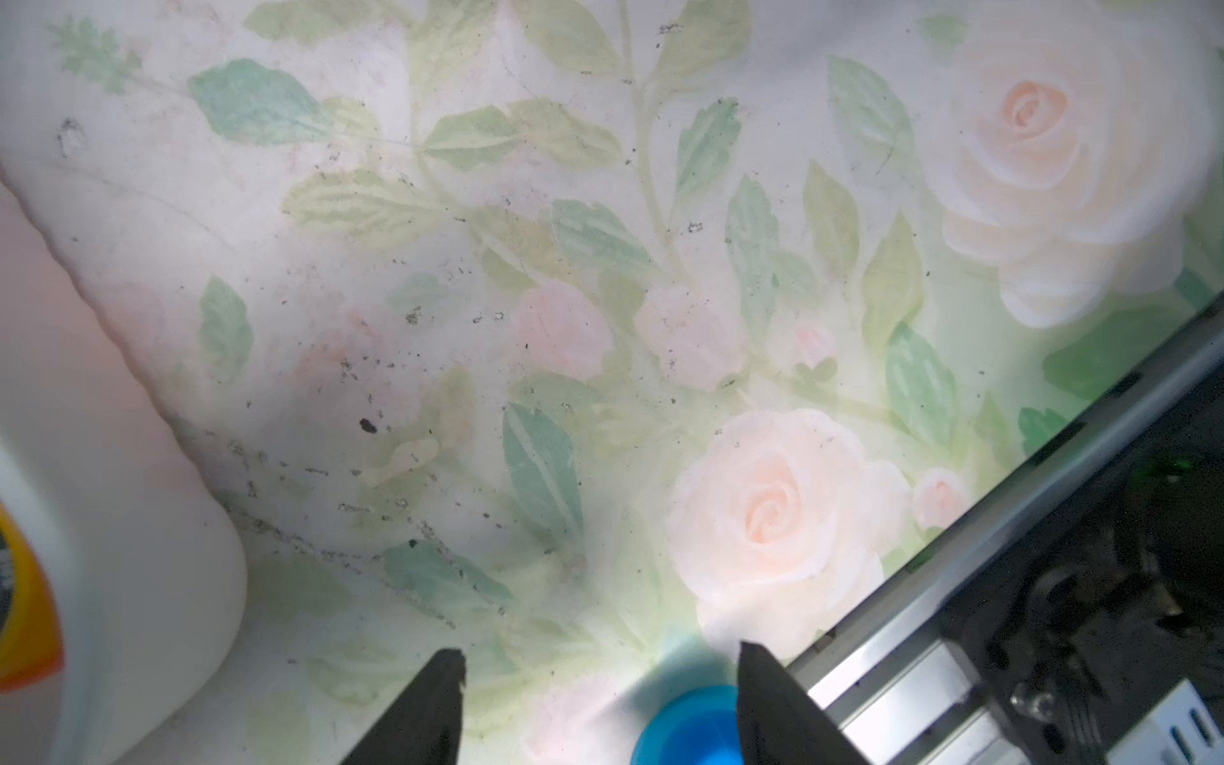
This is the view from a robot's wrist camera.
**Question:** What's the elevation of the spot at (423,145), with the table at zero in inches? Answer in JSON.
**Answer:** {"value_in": 0.0}

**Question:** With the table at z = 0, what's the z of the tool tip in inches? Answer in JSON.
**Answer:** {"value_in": 2.5}

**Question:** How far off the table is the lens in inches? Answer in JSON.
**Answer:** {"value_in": 6.3}

